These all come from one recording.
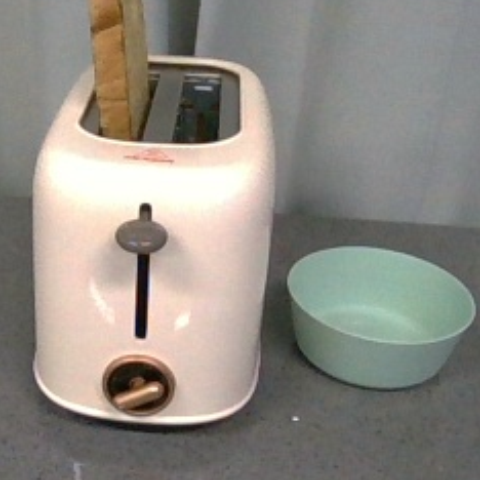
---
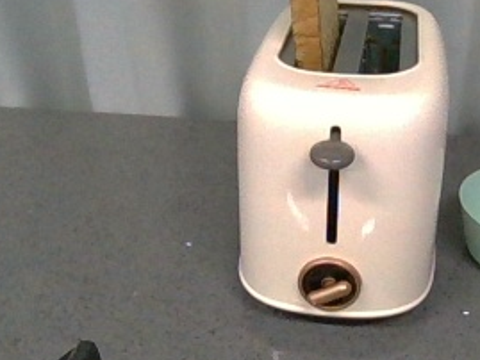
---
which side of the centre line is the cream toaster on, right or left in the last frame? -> right
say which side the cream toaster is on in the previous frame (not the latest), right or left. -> left
